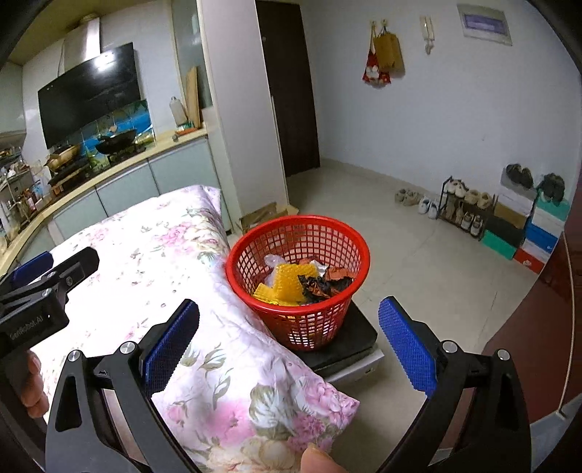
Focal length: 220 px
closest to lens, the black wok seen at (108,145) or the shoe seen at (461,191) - The black wok
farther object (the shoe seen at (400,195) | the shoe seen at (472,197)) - The shoe seen at (400,195)
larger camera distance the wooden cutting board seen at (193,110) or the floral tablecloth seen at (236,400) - The wooden cutting board
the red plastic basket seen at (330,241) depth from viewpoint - 395 mm
